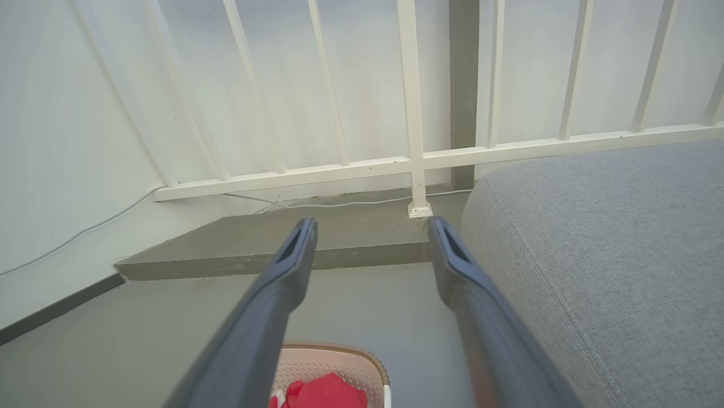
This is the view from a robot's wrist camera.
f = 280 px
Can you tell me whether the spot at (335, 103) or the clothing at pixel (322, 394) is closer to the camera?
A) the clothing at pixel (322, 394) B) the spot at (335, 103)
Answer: A
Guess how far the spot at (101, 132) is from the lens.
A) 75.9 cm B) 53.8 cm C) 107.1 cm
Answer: A
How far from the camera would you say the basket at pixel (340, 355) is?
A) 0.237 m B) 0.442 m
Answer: B
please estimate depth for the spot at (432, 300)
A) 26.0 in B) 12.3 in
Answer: A
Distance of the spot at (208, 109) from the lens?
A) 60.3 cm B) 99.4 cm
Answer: B
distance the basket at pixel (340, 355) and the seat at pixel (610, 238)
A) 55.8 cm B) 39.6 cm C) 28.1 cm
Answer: B
